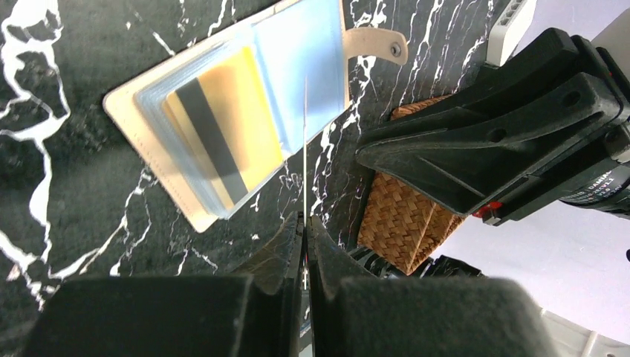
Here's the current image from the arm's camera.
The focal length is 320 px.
1. how far away is pixel (322, 229) from the camera in this shot
(A) 9.8 inches
(B) 4.7 inches
B
2. Measure pixel (317, 166) to pixel (322, 229), straight line.
(A) 3.4 inches
(B) 6.7 inches
B
3. Let me know the depth of pixel (43, 53).
(A) 8.7 inches
(B) 4.6 inches
B
4. What distance is pixel (369, 181) from the camera at?
(A) 3.9 inches
(B) 6.1 inches
(C) 14.9 inches
(D) 9.6 inches
C
5. Pixel (476, 169) or pixel (317, 166), which one's closer?
(A) pixel (476, 169)
(B) pixel (317, 166)
A
6. Depth of pixel (358, 56) from the viewer?
(A) 10.2 inches
(B) 4.5 inches
(C) 15.2 inches
(D) 6.8 inches
A
